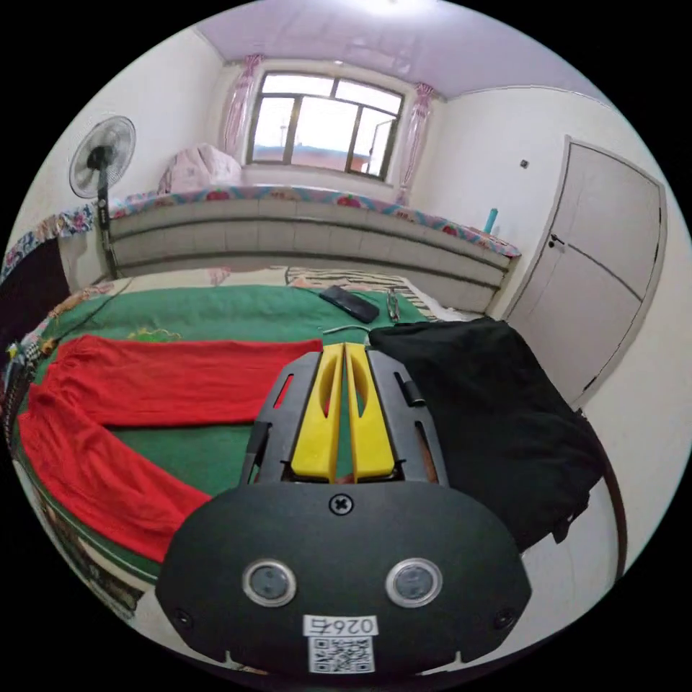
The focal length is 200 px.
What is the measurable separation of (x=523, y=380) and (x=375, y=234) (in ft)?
4.472

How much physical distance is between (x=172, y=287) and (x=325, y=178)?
2889mm

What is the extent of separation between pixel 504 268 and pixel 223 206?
260.6cm

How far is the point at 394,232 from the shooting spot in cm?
132.5

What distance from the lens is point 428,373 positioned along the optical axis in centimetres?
28.3

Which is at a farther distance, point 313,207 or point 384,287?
point 313,207

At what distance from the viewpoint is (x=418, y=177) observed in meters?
2.481

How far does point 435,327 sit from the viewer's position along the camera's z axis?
1.260 feet

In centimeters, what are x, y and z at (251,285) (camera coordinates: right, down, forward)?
(-34.6, -22.6, 65.2)

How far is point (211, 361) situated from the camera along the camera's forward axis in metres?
0.378

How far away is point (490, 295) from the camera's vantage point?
6.300ft

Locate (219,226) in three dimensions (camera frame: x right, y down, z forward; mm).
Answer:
(-861, -812, 1044)

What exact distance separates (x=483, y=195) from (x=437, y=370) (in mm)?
2765

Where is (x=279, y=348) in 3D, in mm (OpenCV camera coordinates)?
(-157, 0, 443)

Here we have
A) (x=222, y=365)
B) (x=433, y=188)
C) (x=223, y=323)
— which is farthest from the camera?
(x=433, y=188)

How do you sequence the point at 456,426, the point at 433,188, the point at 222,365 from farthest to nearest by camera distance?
the point at 433,188 → the point at 222,365 → the point at 456,426

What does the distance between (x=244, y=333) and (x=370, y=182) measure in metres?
3.310

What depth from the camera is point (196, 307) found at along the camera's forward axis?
514 mm

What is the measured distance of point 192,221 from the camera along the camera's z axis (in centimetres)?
95.2

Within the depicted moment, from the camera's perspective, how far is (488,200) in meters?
1.643

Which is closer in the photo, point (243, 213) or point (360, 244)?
point (243, 213)

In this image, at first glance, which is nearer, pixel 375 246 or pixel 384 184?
pixel 375 246

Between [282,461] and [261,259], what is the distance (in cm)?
150.6
